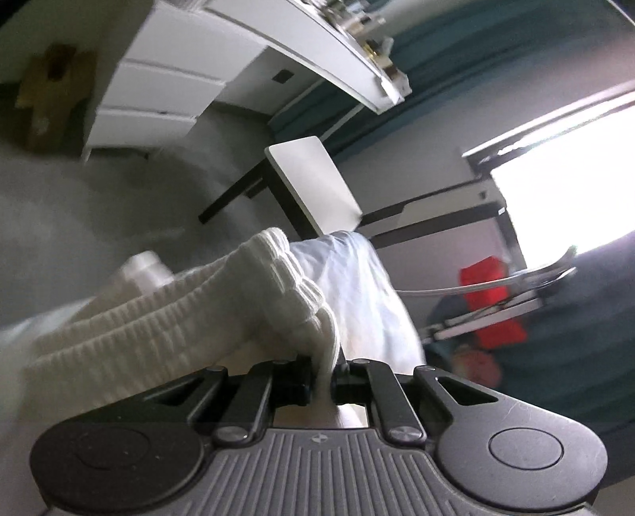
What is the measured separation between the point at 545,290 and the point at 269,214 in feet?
3.899

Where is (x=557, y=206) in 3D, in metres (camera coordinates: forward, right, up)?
(1.148, 1.256, 0.364)

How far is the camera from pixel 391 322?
18.67 inches

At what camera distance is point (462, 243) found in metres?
1.401

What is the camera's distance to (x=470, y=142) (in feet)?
4.317

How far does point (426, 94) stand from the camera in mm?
1295

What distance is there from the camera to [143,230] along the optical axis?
857mm

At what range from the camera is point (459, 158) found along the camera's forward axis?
53.65 inches

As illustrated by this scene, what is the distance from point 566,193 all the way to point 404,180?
94.1 cm

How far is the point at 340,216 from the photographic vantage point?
101.4 cm

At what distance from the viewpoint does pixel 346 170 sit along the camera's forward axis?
5.518 ft

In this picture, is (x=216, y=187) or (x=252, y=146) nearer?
(x=216, y=187)

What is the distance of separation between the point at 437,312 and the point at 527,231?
0.760 m

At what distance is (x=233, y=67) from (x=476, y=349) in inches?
57.97

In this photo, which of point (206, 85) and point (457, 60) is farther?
point (457, 60)

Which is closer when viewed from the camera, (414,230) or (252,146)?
(414,230)

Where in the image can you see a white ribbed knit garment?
(167, 318)

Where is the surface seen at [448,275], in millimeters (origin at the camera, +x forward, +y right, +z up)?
(1452, 685, 5)

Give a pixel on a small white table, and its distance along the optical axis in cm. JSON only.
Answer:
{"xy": [314, 183], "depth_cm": 95.3}
